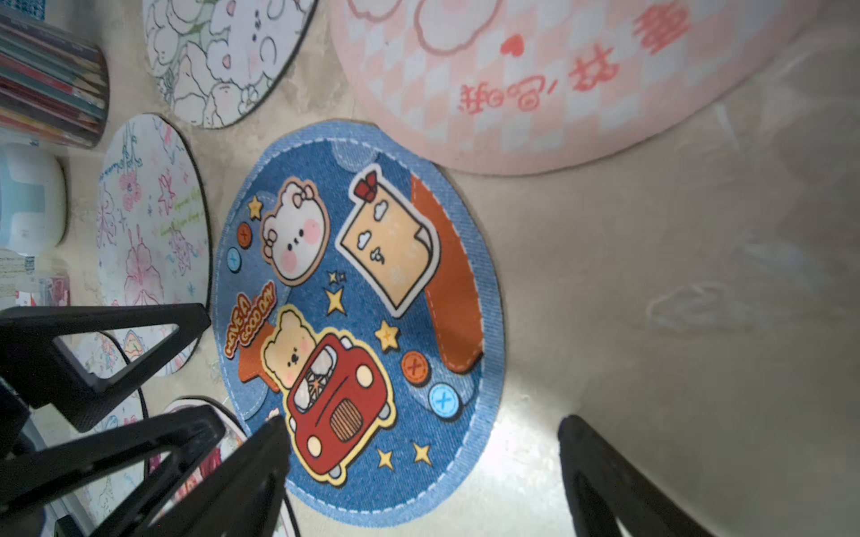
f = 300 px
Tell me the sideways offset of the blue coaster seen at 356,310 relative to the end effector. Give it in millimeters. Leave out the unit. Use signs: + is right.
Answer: -34
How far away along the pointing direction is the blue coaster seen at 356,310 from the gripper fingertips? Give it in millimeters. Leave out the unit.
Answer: 58
